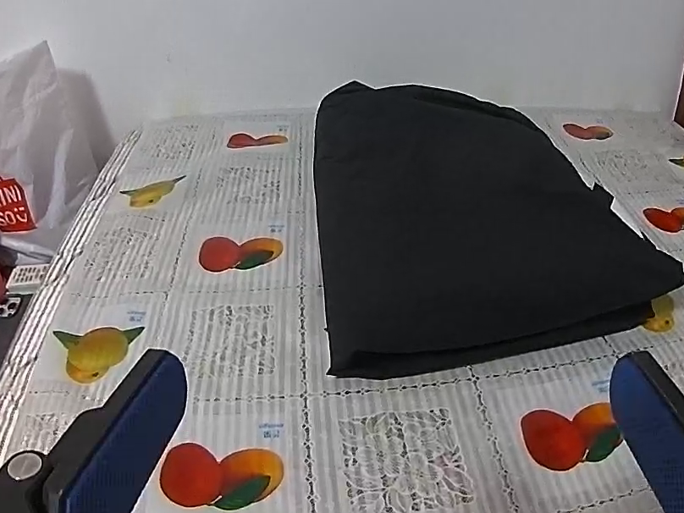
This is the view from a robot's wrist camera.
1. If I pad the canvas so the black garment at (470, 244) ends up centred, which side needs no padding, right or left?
left
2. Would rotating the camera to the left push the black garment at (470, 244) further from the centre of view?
yes
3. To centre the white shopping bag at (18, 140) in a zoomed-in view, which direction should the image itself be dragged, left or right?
right
